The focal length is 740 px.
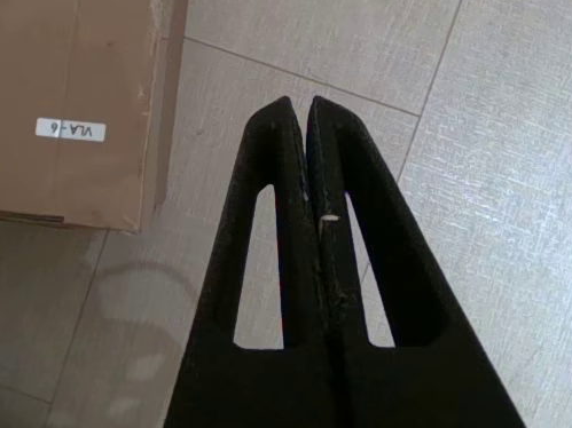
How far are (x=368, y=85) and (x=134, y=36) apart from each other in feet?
0.824

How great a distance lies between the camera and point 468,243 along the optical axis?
2.175ft

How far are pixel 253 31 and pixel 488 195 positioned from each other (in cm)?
24.9

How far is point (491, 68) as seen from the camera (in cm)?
63.8

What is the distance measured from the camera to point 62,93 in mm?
442

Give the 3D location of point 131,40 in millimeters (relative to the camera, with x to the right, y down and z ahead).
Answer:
(-96, -107, 443)

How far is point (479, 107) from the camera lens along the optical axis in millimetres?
643

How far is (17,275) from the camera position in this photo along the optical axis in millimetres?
633

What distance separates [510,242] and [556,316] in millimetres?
79

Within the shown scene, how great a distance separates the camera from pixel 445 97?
64.0 cm

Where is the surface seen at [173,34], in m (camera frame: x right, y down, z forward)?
(-0.078, -0.124, 0.499)

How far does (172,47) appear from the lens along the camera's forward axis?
51.5 centimetres

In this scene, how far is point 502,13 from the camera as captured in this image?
0.630m

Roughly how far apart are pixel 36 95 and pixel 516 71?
0.407 meters

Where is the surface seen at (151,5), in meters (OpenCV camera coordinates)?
(-0.083, -0.129, 0.442)

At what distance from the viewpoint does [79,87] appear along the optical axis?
443 mm

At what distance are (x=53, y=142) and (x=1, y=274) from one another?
0.235 metres

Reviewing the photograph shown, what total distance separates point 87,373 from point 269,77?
0.993ft
